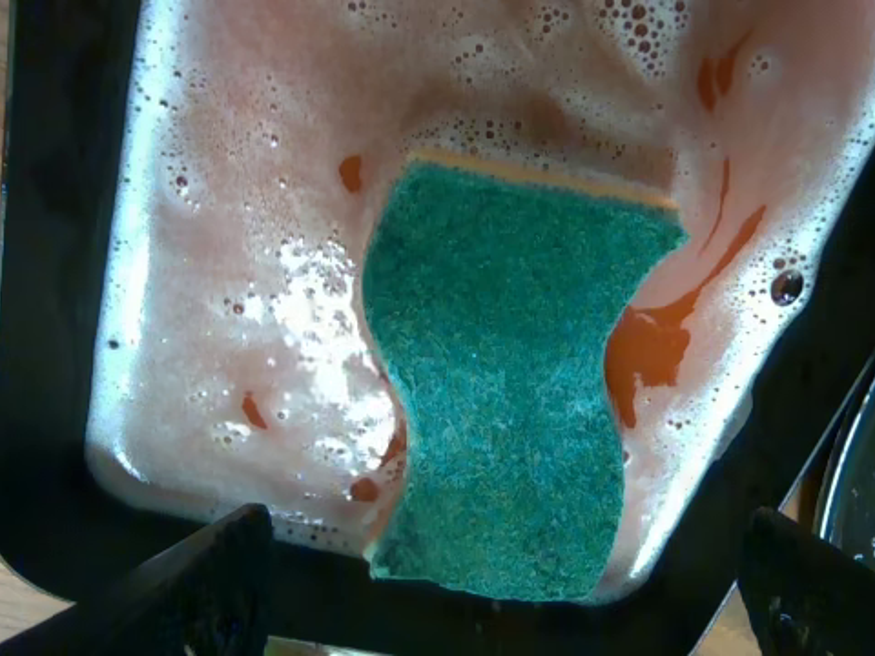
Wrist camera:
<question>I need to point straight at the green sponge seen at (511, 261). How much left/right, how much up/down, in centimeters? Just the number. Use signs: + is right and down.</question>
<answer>[0.1, -2.5]</answer>
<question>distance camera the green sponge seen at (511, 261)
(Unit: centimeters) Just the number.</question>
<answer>13.8</answer>
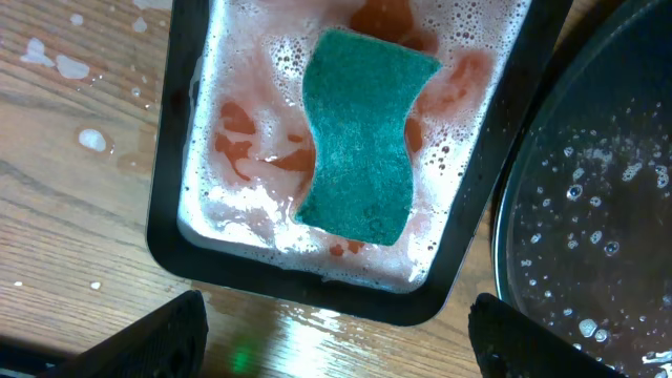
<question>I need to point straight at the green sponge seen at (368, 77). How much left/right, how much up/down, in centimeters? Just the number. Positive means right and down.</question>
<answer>[1.6, -4.6]</answer>
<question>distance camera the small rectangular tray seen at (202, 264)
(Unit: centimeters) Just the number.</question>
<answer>22.1</answer>
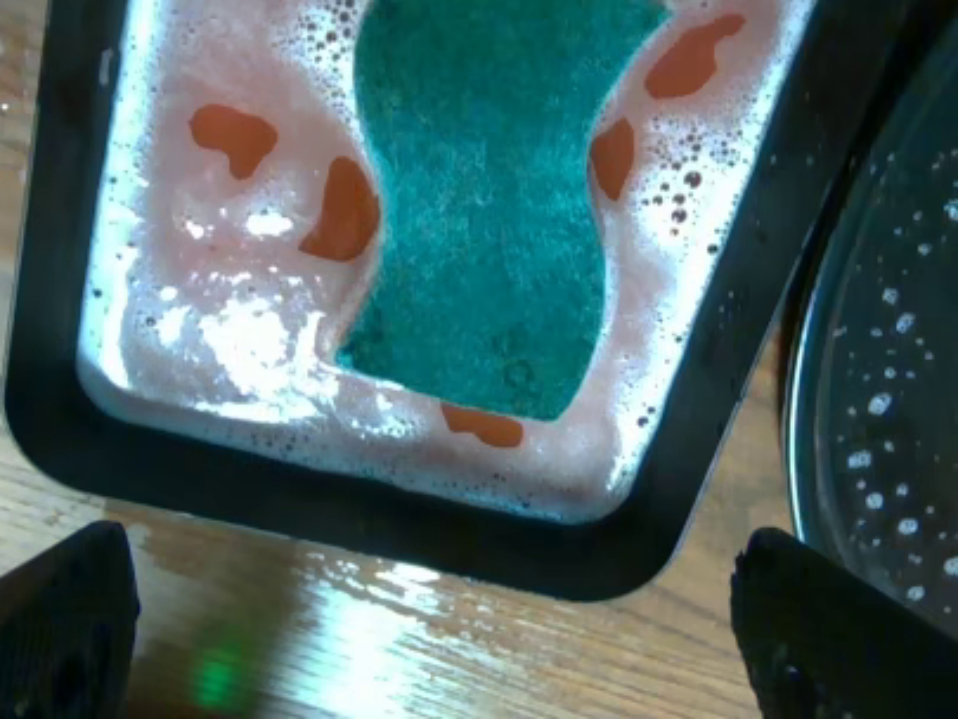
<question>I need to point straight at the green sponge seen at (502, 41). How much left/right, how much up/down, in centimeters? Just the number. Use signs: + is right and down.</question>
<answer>[1.6, -4.6]</answer>
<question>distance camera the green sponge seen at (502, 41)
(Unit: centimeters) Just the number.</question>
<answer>18.1</answer>
